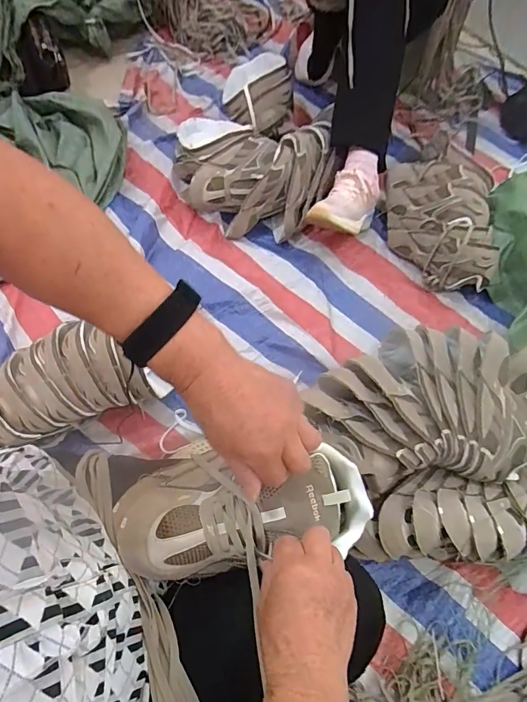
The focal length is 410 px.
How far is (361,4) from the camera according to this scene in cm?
105.5

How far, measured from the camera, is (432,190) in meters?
1.058

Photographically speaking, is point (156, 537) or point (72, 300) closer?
point (72, 300)

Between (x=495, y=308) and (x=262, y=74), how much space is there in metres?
0.839

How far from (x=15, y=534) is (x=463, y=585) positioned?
78.5 centimetres

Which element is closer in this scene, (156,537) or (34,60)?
(156,537)

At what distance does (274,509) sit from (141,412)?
0.543m

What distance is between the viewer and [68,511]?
13.29 inches

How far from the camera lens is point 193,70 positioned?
4.566 ft

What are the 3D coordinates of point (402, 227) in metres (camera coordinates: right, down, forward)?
(0.309, -0.261, 1.059)

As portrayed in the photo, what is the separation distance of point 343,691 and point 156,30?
5.610 feet

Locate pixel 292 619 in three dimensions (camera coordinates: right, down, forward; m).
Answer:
(0.020, 0.186, 0.255)

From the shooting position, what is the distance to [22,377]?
69.0 centimetres

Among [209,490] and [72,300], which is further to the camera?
[209,490]

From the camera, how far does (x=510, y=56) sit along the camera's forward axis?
5.054ft

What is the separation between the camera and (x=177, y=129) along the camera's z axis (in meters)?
1.206

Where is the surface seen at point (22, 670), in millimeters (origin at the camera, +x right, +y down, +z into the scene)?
(-122, 161, 170)

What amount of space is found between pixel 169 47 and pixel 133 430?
1.213 m

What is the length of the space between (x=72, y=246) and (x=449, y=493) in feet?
2.185

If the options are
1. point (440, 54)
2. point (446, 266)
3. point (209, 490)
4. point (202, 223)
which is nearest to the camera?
point (209, 490)

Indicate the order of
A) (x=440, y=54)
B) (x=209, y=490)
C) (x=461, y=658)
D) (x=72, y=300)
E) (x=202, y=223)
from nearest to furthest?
(x=72, y=300), (x=209, y=490), (x=461, y=658), (x=202, y=223), (x=440, y=54)

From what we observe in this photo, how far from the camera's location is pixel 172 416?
2.713ft

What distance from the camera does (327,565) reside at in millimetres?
288
